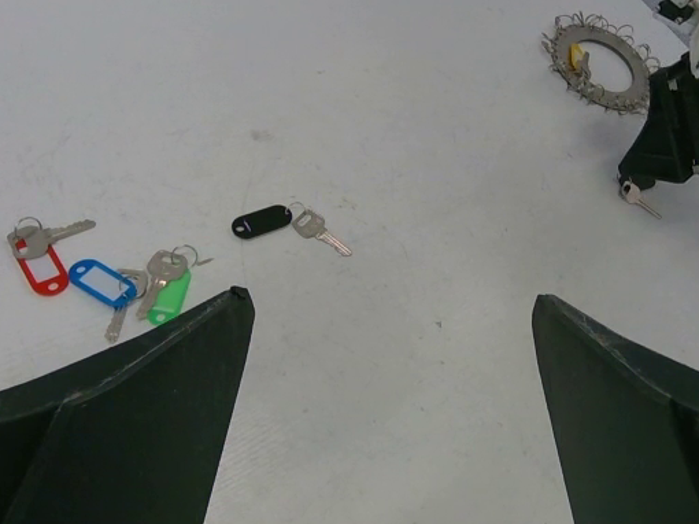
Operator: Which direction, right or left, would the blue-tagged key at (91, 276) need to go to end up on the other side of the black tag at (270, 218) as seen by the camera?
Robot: right
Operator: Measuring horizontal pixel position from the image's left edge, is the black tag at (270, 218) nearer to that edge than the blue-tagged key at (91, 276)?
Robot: no
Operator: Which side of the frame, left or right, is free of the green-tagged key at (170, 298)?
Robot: right
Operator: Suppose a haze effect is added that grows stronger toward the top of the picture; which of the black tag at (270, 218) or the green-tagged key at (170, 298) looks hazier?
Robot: the black tag
